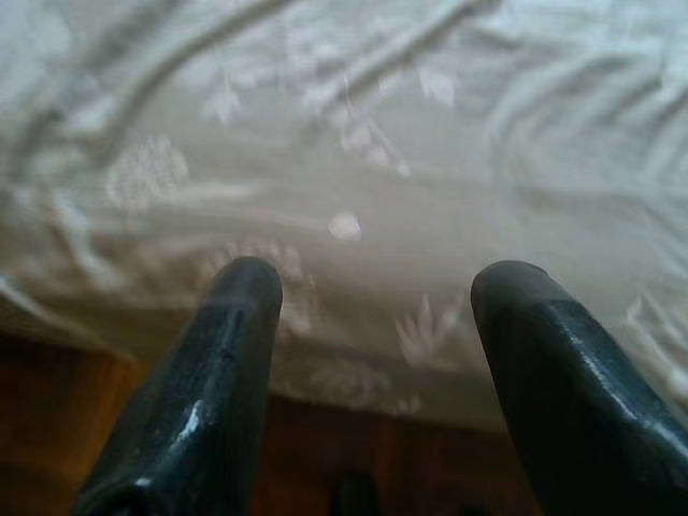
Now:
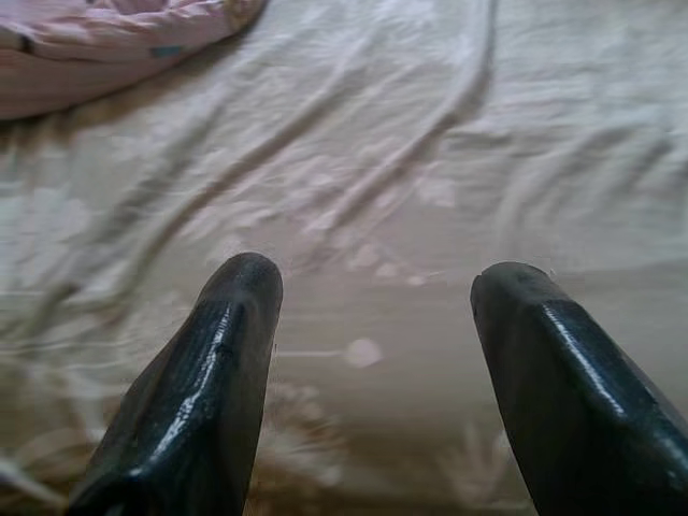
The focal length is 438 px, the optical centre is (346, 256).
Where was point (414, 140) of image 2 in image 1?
[426, 24]
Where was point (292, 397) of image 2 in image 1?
[276, 253]
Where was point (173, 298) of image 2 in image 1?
[166, 144]
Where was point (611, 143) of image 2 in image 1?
[609, 70]
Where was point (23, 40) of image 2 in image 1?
out of view
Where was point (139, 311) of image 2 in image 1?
[129, 151]
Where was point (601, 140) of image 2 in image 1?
[601, 65]
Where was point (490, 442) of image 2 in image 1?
[440, 315]
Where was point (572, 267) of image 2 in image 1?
[542, 182]
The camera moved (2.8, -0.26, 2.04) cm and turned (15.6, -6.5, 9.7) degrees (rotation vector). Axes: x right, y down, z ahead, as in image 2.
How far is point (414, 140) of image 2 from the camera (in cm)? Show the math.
Same point in image 1: (426, 24)
Lens distortion: small
Without the rotation = (426, 24) rotated by (-15.6, 6.5, -9.7) degrees = (440, 144)
Shift in x = 440 - 414 = 26 px
Pixels from centre = 440 - 346 = 94 px
Depth = (focal length · move right - pixels from centre · move ahead) / shift = (438 · 2.8 - 94 · 2.04) / 26 = (1226.4 - 191.76) / 26 = 1034.64 / 26 = 39.8 cm
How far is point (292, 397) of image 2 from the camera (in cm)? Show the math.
Same point in image 1: (276, 253)
Lens distortion: small
Without the rotation = (276, 253) rotated by (-15.6, 6.5, -9.7) degrees = (335, 382)
Shift in x = 335 - 292 = 43 px
Pixels from centre = 335 - 346 = -11 px
Depth = (focal length · move right - pixels from centre · move ahead) / shift = (438 · 2.8 - (-11) · 2.04) / 43 = (1226.4 - (-22.44)) / 43 = 1248.84 / 43 = 29.0 cm
